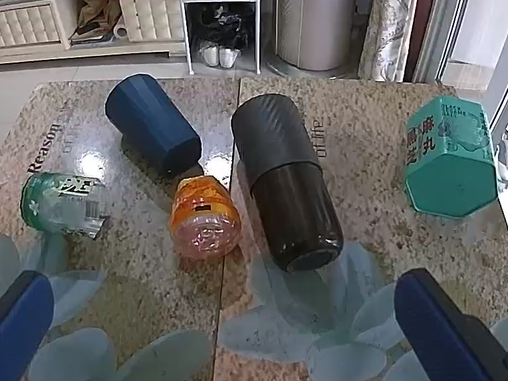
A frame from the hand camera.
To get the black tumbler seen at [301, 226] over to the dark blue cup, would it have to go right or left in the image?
left

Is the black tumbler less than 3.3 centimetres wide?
No.

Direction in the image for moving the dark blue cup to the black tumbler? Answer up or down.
down

